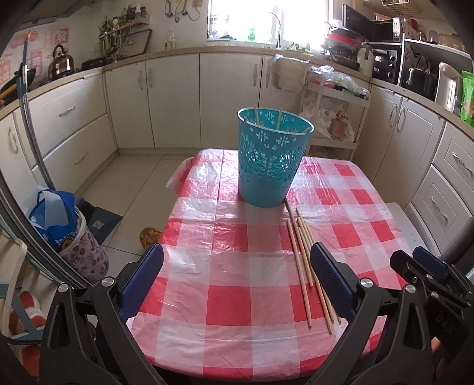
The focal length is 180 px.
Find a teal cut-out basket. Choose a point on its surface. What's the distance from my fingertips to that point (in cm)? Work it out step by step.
Where the fingertips would meet: at (235, 240), depth ≈ 13.1 cm
Teal cut-out basket: at (270, 155), depth ≈ 26.3 cm
Forward = object depth - fingertip depth = 26.3 - 13.1 = 13.2 cm
Right of the fingertips ≈ 5.2 cm
Down from the fingertips ≈ -9.0 cm
Distance = √(forward² + right² + down²) = √(13.2² + 5.2² + (-9.0)²) = 16.8 cm
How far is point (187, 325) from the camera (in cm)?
16.9
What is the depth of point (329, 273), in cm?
8.3
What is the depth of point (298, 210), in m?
0.339
